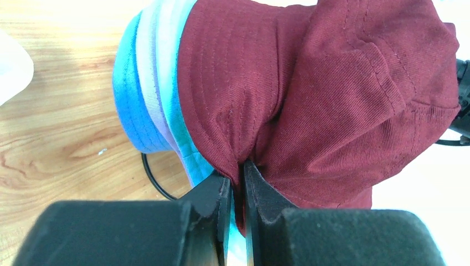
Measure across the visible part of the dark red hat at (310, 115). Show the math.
Physical span ~ 13.9 cm
Edge pixels: (183, 115), (454, 115)
Span in pixels = 454 - 183 = 271 px
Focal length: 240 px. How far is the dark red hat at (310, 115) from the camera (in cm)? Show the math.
Depth = focal length * physical span / span in pixels = 240 * 13.9 / 271 = 12.3 cm
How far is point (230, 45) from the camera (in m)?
0.125
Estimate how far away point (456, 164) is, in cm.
53.9
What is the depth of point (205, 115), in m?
0.113
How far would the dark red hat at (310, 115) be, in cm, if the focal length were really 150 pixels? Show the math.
Depth = focal length * physical span / span in pixels = 150 * 13.9 / 271 = 7.7 cm
